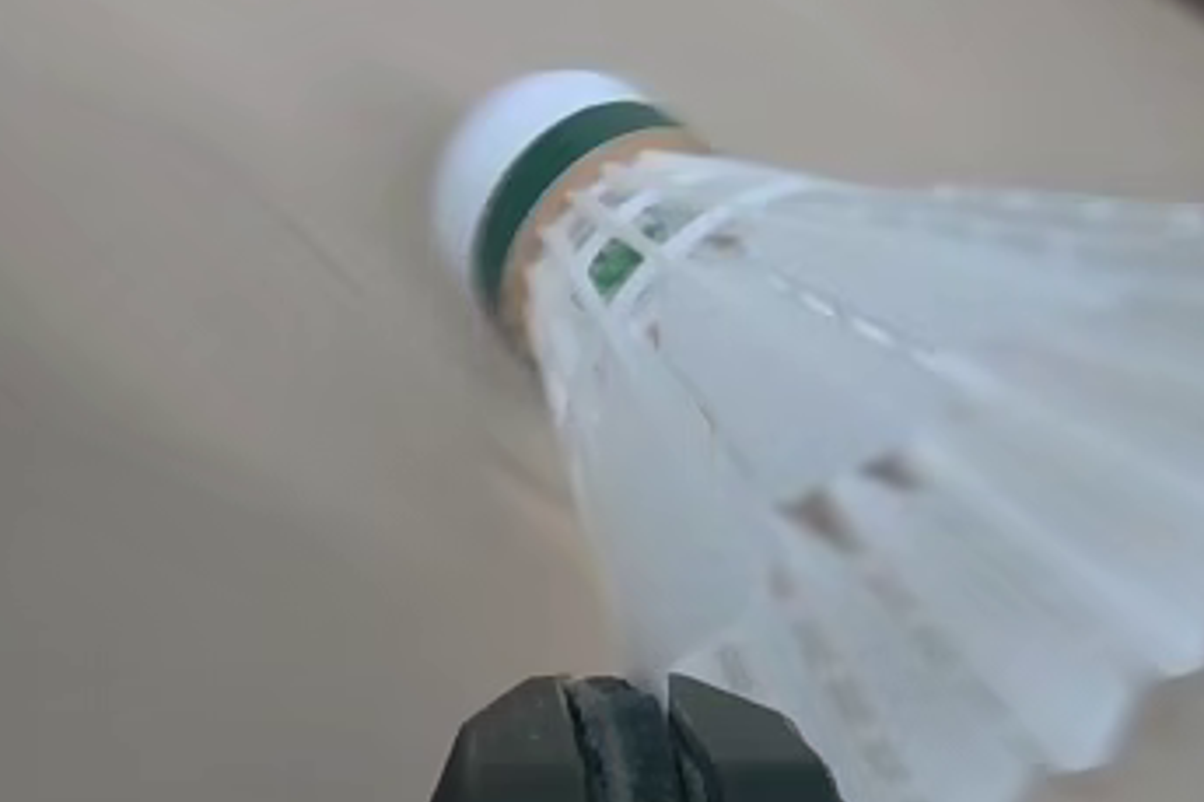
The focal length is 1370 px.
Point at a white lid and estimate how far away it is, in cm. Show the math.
Location: (537, 103)
Edge pixels: (434, 232), (589, 75)
Size in the image = √((589 - 434)² + (232 - 75)²) = 221 px
True size ≈ 2.3 cm
Distance = focal length × true size / size in the image = 1370 × 2.3 / 221 = 14.3 cm
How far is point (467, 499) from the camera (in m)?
0.122
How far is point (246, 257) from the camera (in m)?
0.129
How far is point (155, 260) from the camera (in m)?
0.126
